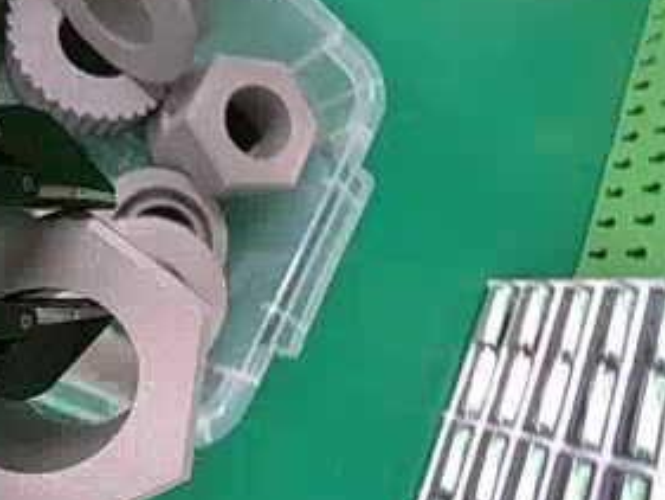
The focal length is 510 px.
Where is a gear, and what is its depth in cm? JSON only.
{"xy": [65, 81], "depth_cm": 32.3}
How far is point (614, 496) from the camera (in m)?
0.392
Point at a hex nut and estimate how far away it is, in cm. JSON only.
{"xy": [159, 17], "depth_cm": 28.9}
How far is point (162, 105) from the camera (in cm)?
36.4
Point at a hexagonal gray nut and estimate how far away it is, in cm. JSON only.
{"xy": [263, 126], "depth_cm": 38.6}
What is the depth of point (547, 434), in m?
0.458
